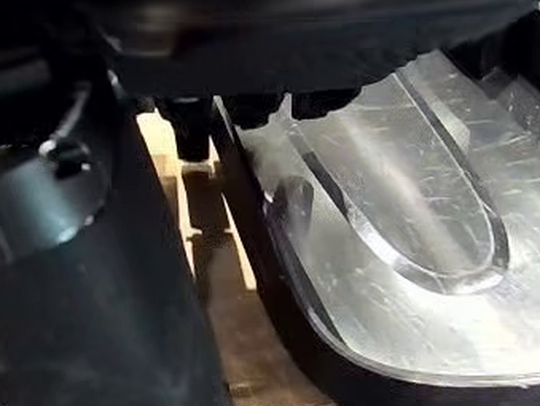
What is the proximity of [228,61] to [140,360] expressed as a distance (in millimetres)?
43

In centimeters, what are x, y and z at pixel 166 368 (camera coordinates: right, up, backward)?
(-1.5, -2.4, -6.8)

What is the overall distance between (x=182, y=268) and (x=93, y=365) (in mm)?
19

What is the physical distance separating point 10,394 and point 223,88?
2.02 inches

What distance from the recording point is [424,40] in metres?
0.068

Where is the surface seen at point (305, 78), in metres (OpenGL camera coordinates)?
(0.005, 0.018, -0.073)

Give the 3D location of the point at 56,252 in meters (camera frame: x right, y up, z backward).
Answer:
(-0.025, -0.006, -0.054)

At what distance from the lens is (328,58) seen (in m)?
0.068

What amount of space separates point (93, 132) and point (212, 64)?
0.063ft

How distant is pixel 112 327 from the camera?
0.061m

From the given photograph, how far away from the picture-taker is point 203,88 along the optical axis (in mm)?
70

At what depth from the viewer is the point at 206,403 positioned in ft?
0.249

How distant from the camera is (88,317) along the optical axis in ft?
0.192

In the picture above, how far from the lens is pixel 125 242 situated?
0.061m

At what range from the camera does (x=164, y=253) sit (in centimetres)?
6.7

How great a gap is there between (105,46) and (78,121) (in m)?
0.011

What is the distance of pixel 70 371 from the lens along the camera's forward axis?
60 mm
